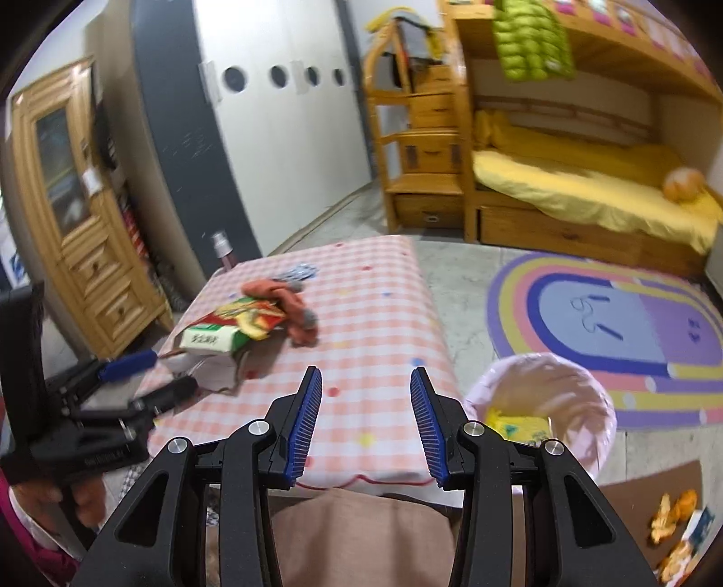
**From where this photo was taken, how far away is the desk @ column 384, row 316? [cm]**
36.7 cm

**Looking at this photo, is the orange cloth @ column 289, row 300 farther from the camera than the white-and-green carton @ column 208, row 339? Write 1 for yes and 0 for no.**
1

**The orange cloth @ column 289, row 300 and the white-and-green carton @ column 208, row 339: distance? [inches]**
4.5 in

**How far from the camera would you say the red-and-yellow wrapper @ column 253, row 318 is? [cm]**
31.0 cm

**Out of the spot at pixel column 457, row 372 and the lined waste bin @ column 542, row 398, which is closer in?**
The lined waste bin @ column 542, row 398

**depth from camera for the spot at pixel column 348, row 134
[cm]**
201.9 cm

